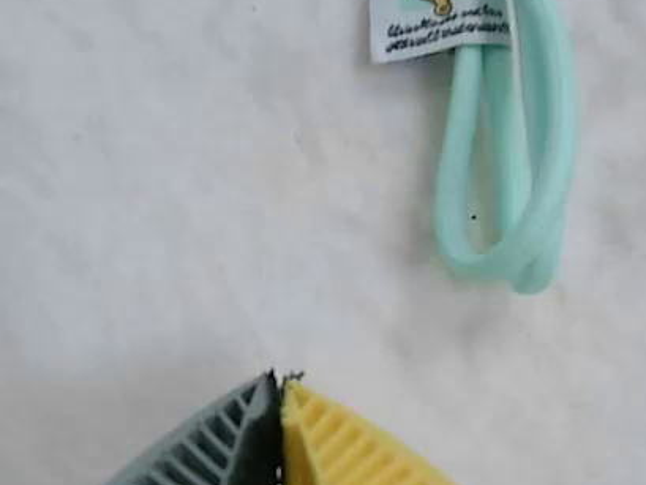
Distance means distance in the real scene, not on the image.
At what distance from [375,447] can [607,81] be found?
0.109 m

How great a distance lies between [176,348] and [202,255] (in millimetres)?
23

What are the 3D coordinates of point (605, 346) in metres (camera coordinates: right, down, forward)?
(0.064, 0.024, 0.164)

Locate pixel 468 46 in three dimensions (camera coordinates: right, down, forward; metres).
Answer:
(0.033, -0.044, 0.164)

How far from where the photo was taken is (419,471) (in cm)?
10.8

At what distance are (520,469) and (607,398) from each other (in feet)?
0.083

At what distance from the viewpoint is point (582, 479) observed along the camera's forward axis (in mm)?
161

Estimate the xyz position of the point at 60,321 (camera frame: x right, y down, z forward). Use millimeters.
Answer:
(-64, 19, 173)

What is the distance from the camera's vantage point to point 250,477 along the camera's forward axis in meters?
0.110

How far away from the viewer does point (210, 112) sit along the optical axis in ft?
0.588

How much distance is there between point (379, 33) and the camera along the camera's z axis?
0.556 ft

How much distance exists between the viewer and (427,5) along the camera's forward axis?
0.546 feet

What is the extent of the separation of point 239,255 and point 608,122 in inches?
3.66

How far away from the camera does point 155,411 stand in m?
0.169

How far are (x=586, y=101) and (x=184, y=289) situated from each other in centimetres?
10.6

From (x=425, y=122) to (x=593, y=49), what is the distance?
43mm

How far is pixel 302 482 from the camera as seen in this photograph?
0.388ft

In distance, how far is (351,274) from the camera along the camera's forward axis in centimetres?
17.3
